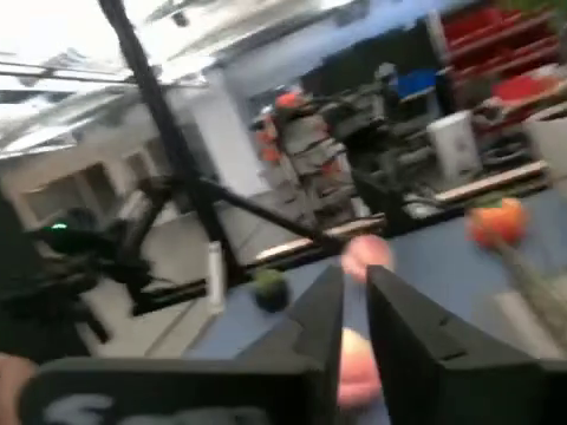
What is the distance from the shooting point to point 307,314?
73mm

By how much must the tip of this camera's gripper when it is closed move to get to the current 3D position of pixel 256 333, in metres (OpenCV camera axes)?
(-0.058, 0.161, 0.463)

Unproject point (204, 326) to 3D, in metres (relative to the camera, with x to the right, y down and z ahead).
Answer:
(-0.136, 0.199, 0.678)

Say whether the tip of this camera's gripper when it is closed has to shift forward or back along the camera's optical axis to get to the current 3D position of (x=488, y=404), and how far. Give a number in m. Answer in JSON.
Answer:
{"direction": "back", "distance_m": 0.065}

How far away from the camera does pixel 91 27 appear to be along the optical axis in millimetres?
4155

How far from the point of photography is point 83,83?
4.368 metres

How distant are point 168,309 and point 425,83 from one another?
3615 millimetres

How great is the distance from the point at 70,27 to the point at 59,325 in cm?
432.7

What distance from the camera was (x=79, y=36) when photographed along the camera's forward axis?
13.643 ft

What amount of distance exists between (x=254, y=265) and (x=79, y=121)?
4352 millimetres

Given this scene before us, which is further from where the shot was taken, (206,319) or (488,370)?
(206,319)

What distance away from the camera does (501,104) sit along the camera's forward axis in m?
2.215

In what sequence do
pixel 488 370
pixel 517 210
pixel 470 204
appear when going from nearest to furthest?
pixel 488 370
pixel 517 210
pixel 470 204

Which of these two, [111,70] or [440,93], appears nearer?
[440,93]

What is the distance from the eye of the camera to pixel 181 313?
31.28 inches

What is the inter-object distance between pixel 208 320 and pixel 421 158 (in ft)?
1.508

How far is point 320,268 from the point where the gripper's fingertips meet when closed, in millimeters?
605

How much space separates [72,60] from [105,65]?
32.6 centimetres

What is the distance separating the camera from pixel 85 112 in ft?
14.485

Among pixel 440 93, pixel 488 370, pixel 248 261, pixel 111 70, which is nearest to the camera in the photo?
pixel 488 370

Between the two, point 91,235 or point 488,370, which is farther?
point 91,235

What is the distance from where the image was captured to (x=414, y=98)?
148.36 inches

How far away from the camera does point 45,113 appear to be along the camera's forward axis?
4.416 meters

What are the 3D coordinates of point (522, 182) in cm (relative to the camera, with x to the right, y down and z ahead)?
(44.1, -5.6, 66.5)

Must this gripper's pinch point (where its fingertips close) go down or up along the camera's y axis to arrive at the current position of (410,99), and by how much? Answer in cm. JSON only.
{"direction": "up", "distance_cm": 116.6}

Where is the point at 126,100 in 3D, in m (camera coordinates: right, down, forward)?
(-1.735, -1.246, 4.397)

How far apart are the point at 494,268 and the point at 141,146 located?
175.95 inches
